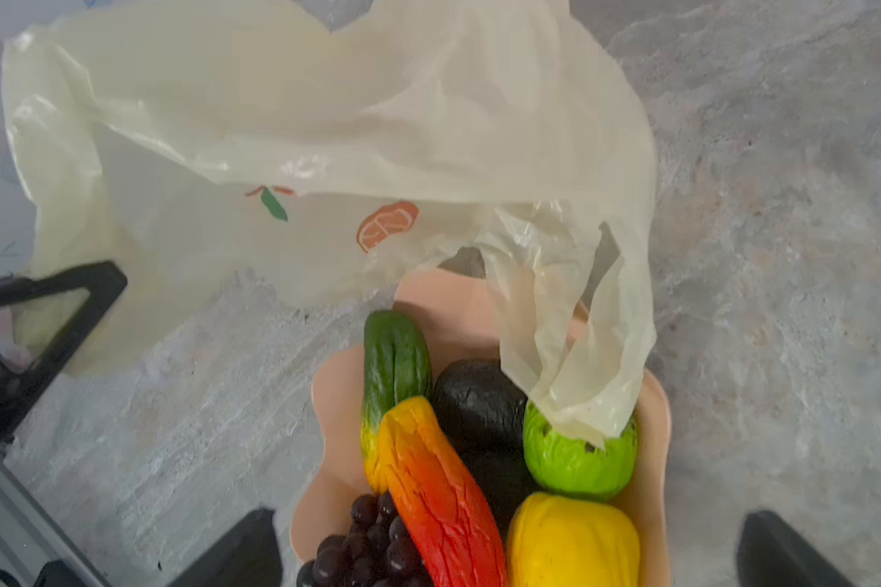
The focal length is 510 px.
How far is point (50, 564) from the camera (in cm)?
47.9
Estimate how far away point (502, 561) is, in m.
0.27
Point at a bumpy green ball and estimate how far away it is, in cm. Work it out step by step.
Position in the image: (578, 462)
Edges: (524, 445), (635, 461)
Apparent span = √((635 - 524)² + (461 - 445)²) = 112 px
Real span ≈ 6.1 cm
Distance from the camera = focal length · real span / apparent span = 510 · 6.1 / 112 = 27.8 cm
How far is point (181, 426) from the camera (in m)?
0.48
